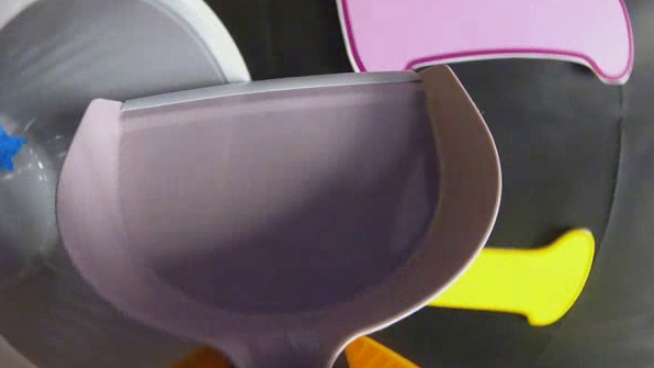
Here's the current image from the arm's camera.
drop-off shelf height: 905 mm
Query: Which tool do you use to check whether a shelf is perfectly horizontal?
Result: a spirit level
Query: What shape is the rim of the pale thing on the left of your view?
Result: round
Query: How far would I have to move to get from the spot at pixel column 522, row 40 to the spot at pixel column 227, row 213 in a straight line? A rough figure will do.
Result: 319 millimeters.
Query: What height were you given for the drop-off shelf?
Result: 905 mm
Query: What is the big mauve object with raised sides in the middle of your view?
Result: a dustpan
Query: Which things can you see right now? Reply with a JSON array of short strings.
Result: ["mauve dustpan", "pale round bin", "small blue scrap", "flat pink piece with darker edging", "yellow piece with a flared end", "orange pieces at the bottom edge"]
Query: At what distance from the camera does the dustpan seen at column 273, row 203 appear? A rough figure will do.
Result: 168 millimeters.
Query: does the spot at pixel column 362, row 118 exceed 100 millimeters in distance from the camera
(yes/no)
Result: Yes.
